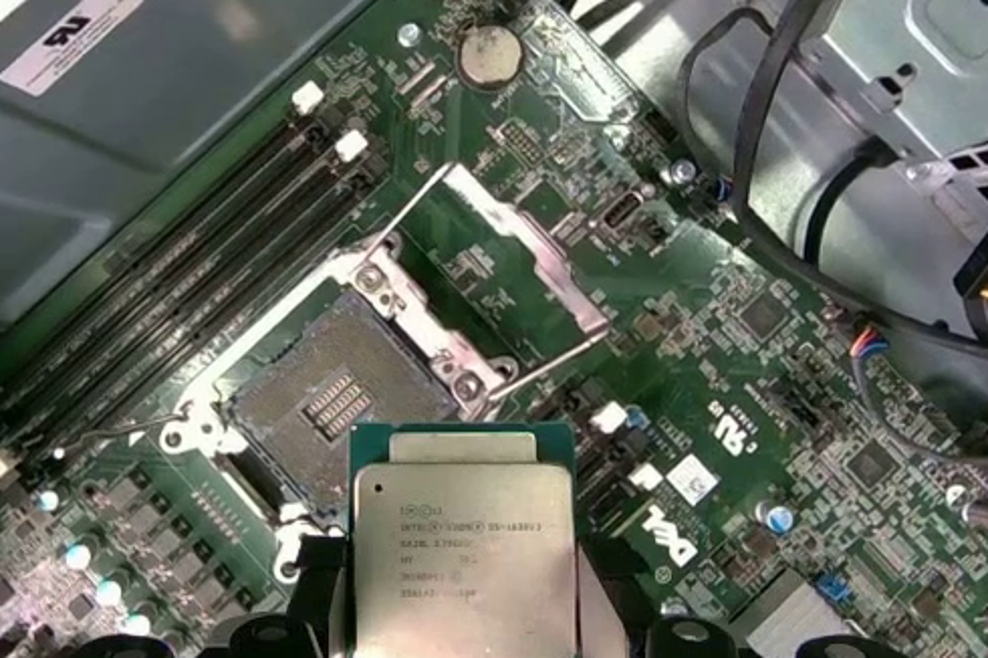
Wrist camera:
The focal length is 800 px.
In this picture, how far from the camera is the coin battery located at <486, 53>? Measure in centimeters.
26.1 cm
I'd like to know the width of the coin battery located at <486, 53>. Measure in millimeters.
22 mm
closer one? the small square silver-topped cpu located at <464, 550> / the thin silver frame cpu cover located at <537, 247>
the small square silver-topped cpu
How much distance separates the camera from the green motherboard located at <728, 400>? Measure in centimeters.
25.8 cm
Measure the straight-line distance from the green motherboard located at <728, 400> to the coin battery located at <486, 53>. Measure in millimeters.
138 mm
